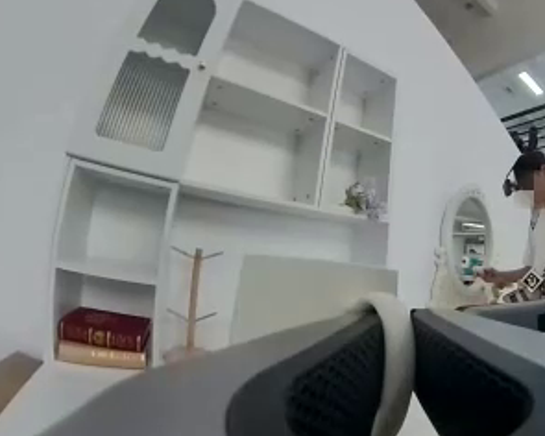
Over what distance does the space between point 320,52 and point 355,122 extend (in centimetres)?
35.4

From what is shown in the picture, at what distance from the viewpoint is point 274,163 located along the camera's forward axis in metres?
1.074

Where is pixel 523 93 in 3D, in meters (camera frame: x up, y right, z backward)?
(2.413, 4.652, -3.502)

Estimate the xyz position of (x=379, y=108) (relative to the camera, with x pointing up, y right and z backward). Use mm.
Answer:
(466, 427, -1055)

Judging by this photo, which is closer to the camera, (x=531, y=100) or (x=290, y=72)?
(x=290, y=72)

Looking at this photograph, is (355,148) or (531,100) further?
(531,100)

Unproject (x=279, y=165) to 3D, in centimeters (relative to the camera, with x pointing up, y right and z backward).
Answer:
(19.8, 2.3, -107.9)

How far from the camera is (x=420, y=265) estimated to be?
4.212 feet

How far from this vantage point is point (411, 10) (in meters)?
1.375

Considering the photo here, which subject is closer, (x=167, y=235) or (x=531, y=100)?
(x=167, y=235)

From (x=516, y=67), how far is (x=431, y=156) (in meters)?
4.613

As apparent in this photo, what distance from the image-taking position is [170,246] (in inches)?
37.18

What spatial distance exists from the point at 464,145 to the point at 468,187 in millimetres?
324

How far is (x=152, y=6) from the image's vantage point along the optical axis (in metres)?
0.719

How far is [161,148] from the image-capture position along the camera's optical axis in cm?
73.7

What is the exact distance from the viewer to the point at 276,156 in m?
1.078

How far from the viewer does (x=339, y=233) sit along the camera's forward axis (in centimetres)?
115.2

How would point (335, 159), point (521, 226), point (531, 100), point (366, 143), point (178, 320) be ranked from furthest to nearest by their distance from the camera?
point (531, 100)
point (521, 226)
point (335, 159)
point (366, 143)
point (178, 320)

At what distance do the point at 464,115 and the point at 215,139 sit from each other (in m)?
1.582

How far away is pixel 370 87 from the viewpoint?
1.083 m

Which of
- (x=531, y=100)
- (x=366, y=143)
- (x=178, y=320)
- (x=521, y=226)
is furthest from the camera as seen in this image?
(x=531, y=100)

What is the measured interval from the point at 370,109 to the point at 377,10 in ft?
2.515

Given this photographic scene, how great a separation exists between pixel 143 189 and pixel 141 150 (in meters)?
0.256
